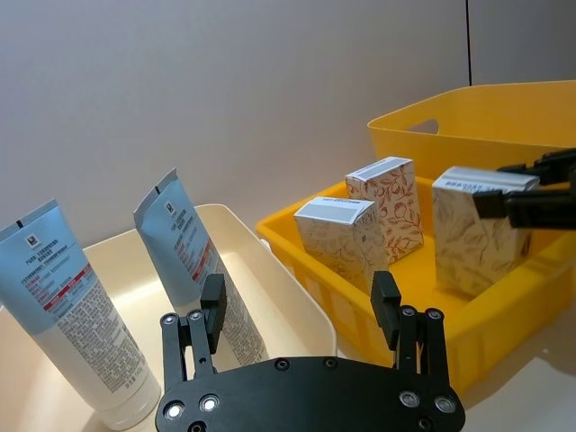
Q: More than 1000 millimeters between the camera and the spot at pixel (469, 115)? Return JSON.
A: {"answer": false}
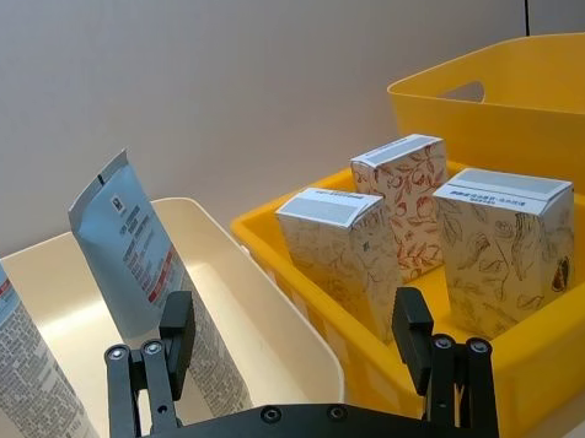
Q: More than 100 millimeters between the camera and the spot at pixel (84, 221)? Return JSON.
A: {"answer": true}
